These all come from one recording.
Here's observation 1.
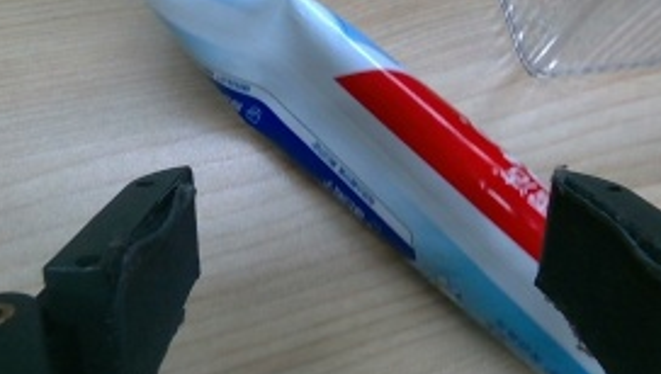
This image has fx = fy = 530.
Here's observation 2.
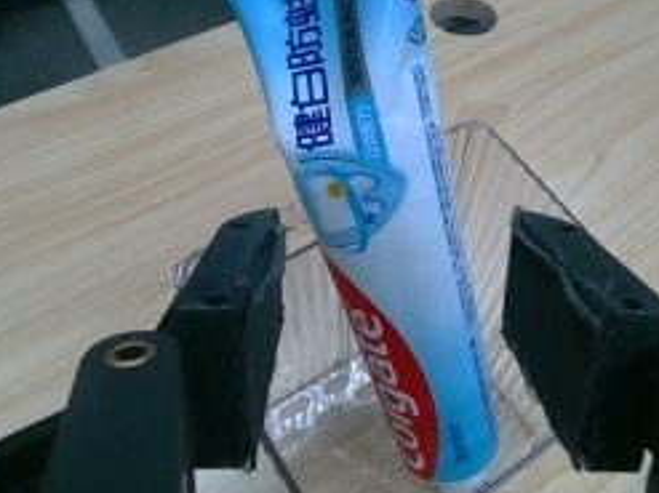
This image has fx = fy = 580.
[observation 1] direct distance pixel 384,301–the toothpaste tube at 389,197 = 3 cm
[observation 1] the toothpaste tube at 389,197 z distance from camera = 14 cm
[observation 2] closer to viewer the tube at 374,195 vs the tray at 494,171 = the tube
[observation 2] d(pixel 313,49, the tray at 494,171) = 8 cm
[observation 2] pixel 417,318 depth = 17 cm
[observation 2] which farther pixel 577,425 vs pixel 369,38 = pixel 369,38
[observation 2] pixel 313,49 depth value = 14 cm
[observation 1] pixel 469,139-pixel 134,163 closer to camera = pixel 469,139
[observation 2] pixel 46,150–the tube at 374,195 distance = 26 cm
